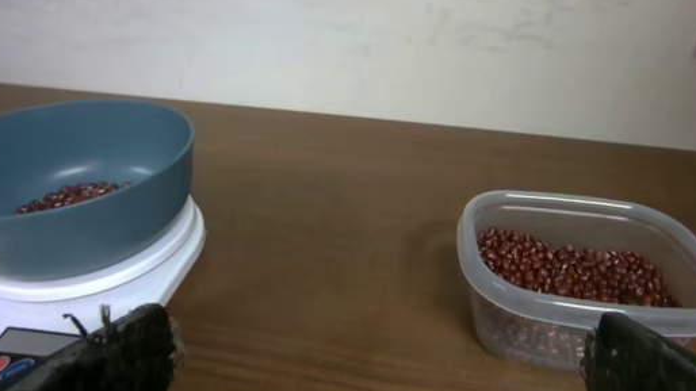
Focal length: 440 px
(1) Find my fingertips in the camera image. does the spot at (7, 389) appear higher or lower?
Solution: lower
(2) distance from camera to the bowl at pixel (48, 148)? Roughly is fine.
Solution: 0.35 m
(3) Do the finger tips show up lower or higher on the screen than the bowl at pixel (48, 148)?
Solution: lower
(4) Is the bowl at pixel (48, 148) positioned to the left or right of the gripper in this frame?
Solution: left
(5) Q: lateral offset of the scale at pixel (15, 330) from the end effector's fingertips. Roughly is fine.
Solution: left 0.22 m
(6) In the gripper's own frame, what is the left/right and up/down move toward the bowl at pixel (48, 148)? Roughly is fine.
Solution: left 0.27 m; down 0.06 m
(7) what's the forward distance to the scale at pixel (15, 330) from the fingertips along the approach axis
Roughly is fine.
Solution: 0.12 m
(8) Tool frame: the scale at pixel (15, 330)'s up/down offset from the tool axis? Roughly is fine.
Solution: down 0.13 m
